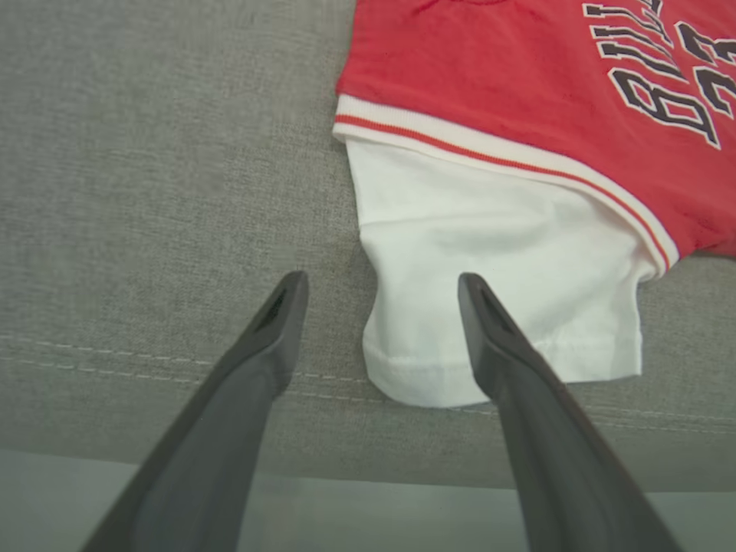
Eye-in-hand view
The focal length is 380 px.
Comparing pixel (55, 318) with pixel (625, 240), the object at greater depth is pixel (625, 240).
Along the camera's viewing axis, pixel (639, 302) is 6 inches out.
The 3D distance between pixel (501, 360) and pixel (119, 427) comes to 5 inches.
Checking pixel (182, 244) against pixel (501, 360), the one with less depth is pixel (501, 360).
